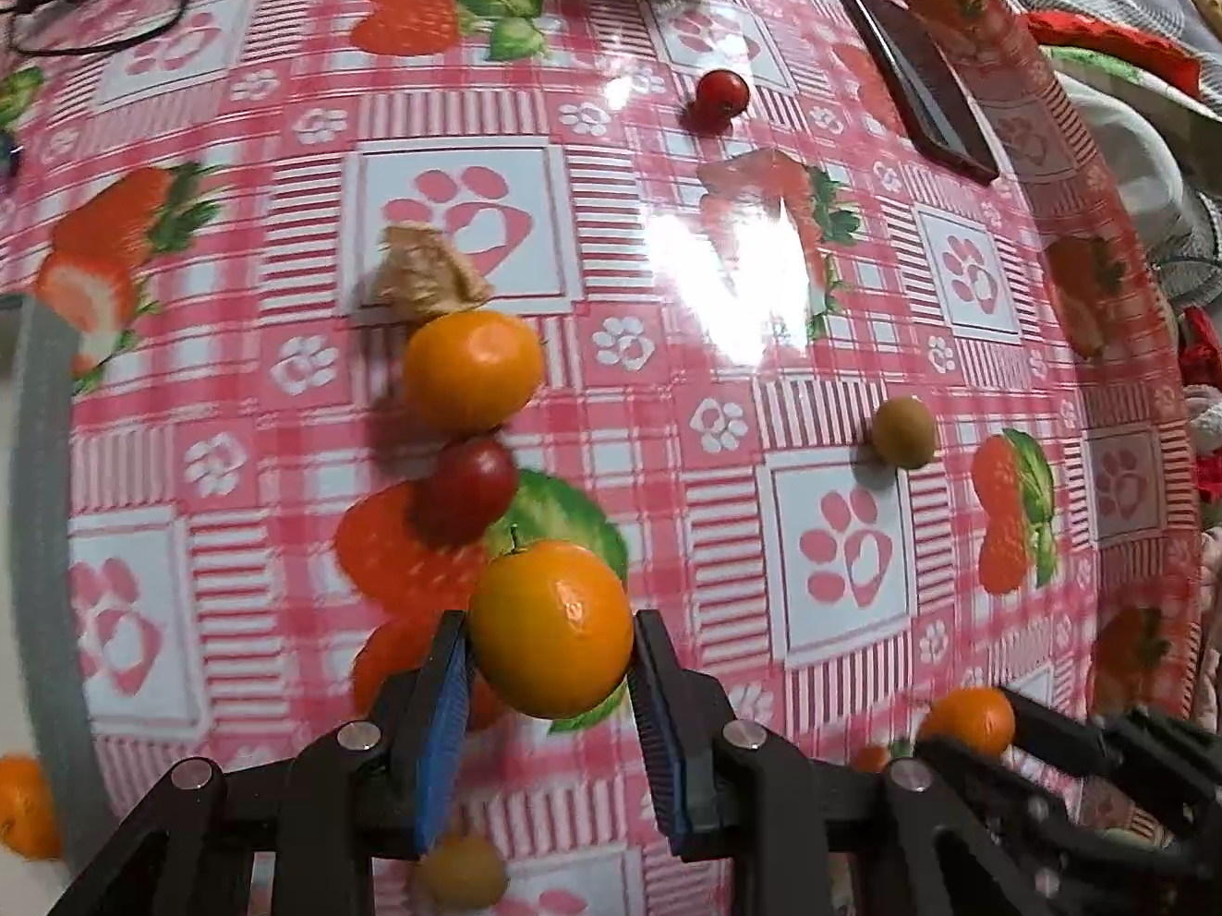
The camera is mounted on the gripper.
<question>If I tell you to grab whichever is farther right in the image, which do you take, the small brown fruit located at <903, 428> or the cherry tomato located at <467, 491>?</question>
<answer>the small brown fruit</answer>
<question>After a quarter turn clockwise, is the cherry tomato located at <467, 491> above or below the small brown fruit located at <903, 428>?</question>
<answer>above</answer>
